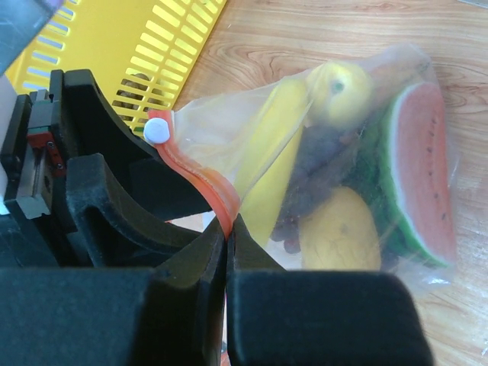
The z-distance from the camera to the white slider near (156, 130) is 17.7 cm.
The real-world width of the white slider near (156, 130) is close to 1.5 cm.
